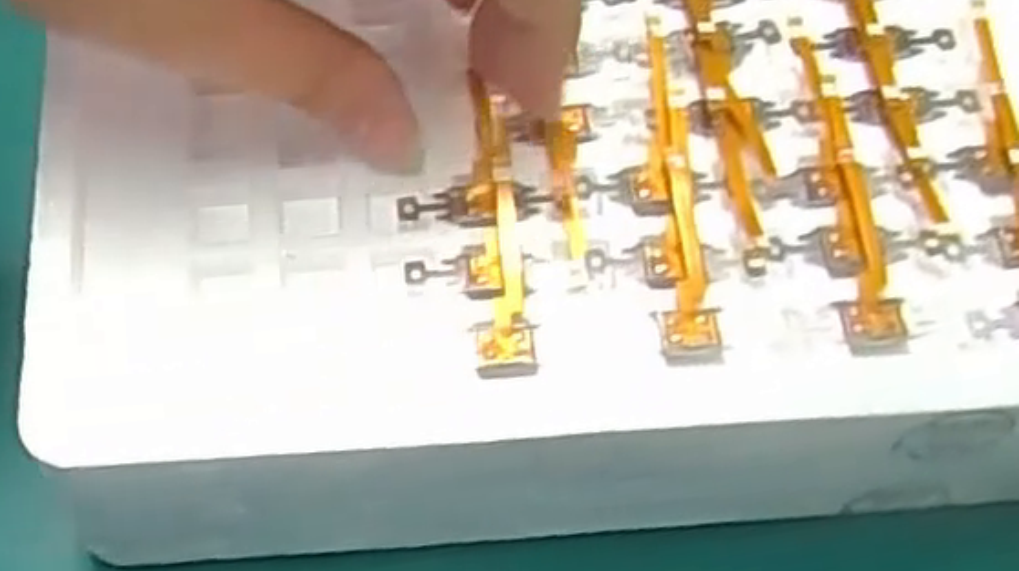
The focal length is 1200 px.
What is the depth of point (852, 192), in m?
0.234
